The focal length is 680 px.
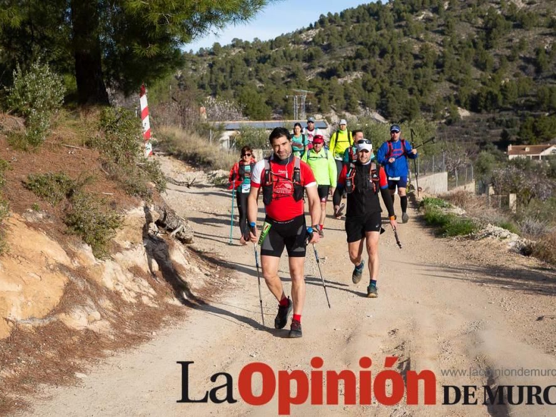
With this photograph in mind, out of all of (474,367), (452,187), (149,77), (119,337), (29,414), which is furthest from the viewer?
(452,187)

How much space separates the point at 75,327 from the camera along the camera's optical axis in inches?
267

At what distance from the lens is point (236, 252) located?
12.7 m

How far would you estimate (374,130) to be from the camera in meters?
36.2

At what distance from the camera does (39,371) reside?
5790 mm

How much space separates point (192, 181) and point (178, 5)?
36.0ft

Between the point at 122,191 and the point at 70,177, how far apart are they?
3.75ft

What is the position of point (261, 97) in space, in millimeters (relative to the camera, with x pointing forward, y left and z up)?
(66188, 1644, 10842)

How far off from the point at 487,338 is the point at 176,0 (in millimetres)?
6925

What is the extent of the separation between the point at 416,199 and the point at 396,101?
5960 cm

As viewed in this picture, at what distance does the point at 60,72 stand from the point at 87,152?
3649 mm

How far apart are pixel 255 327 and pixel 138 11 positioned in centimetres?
550

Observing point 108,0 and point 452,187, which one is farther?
point 452,187

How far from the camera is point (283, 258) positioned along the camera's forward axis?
39.9 ft

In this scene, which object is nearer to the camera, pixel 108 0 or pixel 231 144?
pixel 108 0

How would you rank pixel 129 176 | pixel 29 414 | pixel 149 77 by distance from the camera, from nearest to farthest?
1. pixel 29 414
2. pixel 129 176
3. pixel 149 77

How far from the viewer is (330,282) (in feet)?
33.4

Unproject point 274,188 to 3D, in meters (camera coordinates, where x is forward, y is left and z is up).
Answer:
(7.35, 0.03, 0.22)

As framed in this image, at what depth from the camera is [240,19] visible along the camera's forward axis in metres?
11.6

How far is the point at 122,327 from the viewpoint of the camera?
7356mm

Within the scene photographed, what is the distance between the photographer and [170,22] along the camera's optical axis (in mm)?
10720

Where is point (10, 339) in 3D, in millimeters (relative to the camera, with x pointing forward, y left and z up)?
(5993, 2355, -1153)

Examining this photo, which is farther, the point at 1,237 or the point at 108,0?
the point at 108,0
